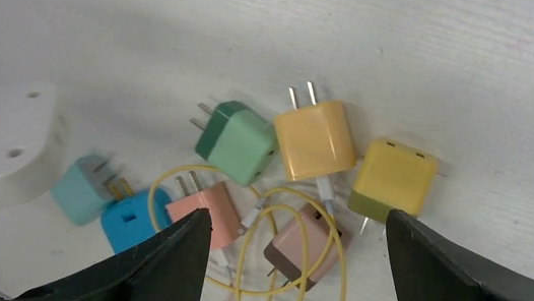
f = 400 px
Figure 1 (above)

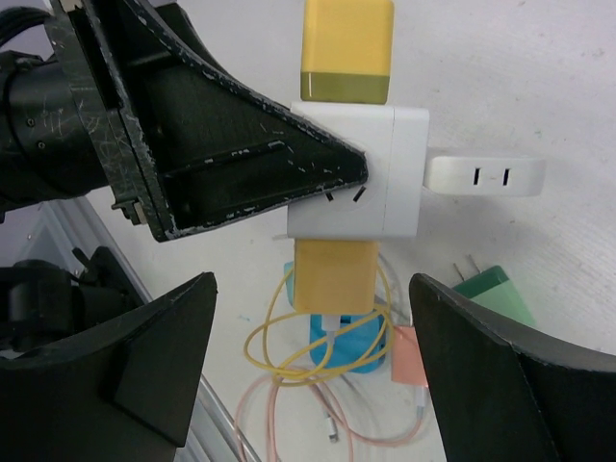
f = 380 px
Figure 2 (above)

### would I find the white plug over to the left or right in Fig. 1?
left

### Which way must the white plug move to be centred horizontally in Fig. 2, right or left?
left

